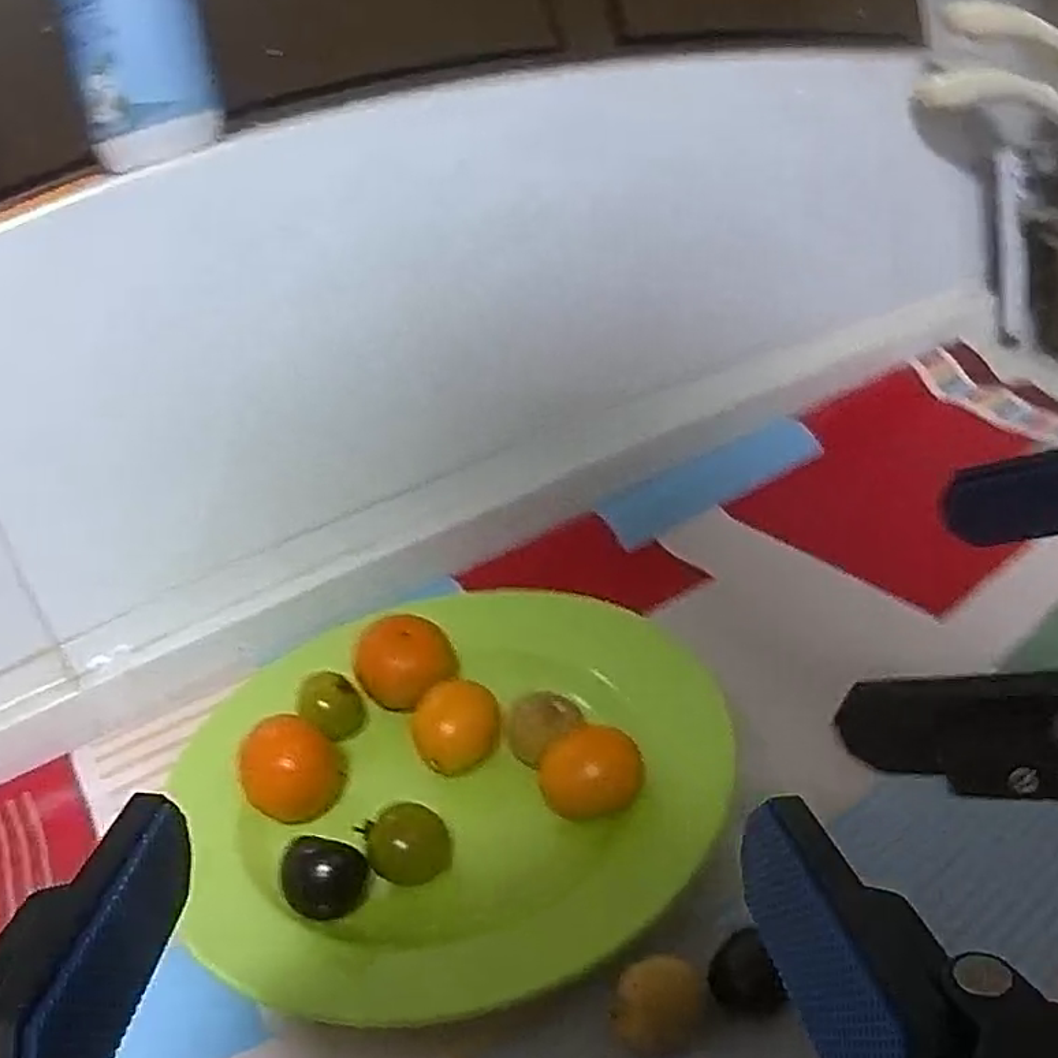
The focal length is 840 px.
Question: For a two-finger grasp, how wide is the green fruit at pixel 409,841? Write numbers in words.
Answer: Three centimetres.

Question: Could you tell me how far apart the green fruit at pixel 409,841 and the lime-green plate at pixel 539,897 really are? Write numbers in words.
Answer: Five centimetres.

